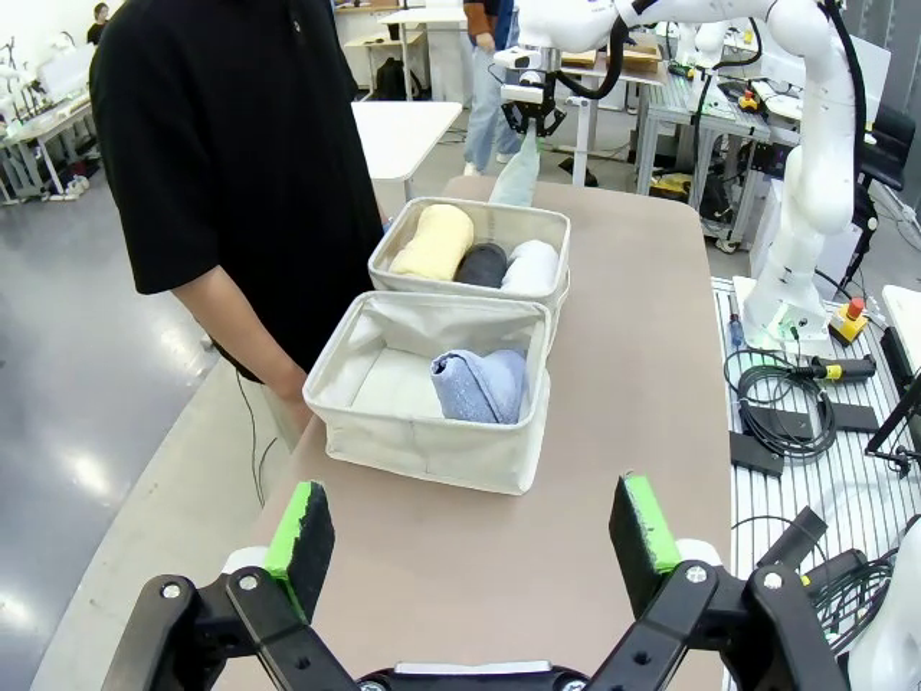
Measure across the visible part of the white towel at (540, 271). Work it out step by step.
Actual size: about 7.3 cm
Endpoints: (512, 263), (556, 276)
Size in pixels = sqrt((556 - 512)^2 + (276 - 263)^2) = 46 px
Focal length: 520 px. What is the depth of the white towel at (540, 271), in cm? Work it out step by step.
Depth = focal length * actual size / size in pixels = 520 * 7.3 / 46 = 82.5 cm
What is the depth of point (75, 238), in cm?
300.9
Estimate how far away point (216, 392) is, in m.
1.960
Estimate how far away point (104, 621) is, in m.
1.258
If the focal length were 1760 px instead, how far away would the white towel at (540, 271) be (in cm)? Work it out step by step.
Depth = focal length * actual size / size in pixels = 1760 * 7.3 / 46 = 279.3 cm
